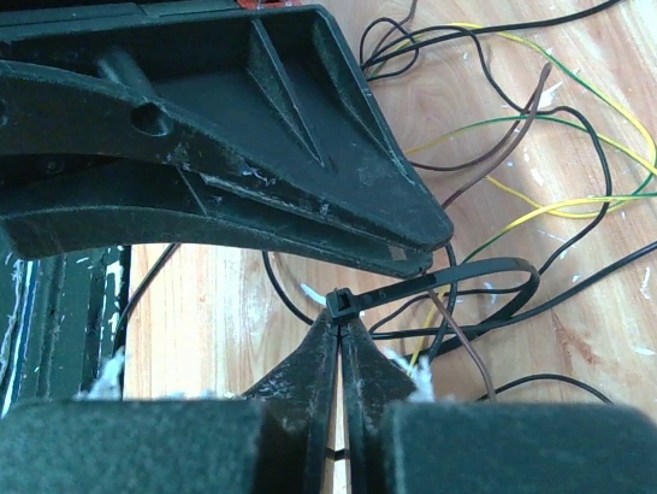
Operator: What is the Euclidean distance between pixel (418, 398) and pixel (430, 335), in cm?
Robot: About 11.4 centimetres.
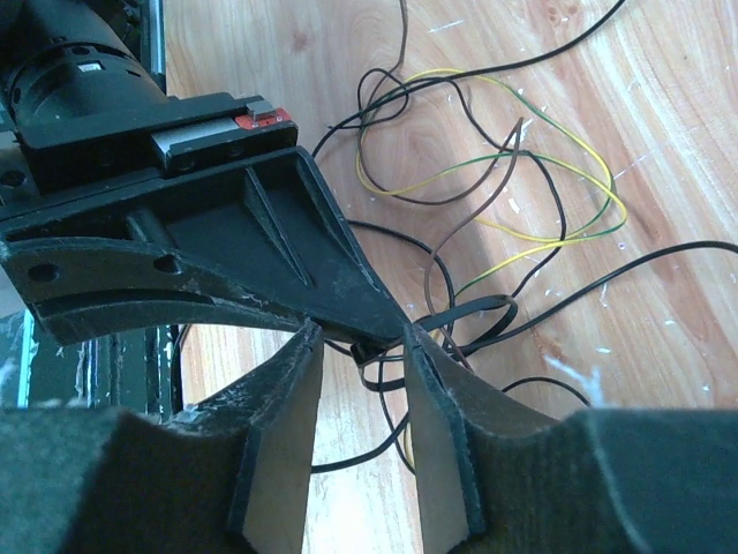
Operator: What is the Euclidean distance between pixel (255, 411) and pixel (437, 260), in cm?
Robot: About 17.5 centimetres.
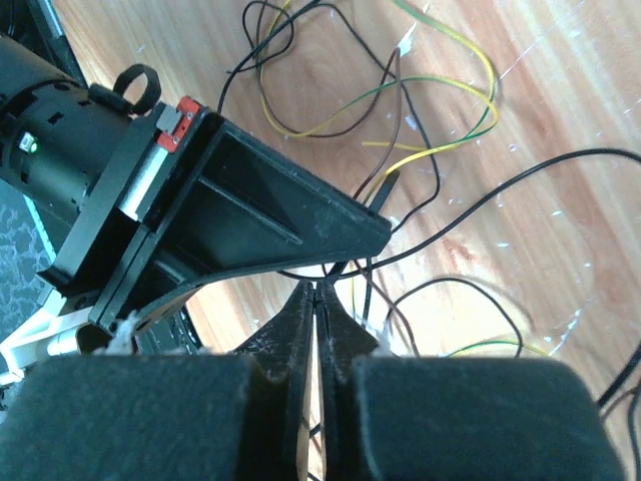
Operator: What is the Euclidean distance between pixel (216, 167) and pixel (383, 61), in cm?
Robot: About 12.2 centimetres.
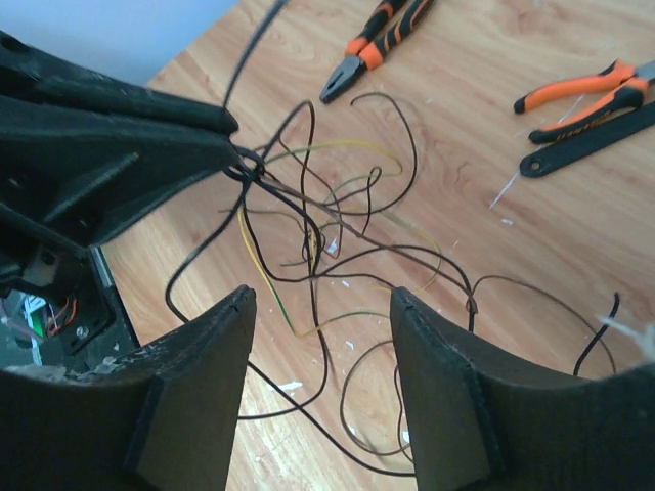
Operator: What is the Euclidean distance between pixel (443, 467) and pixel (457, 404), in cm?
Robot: About 1.9 centimetres.
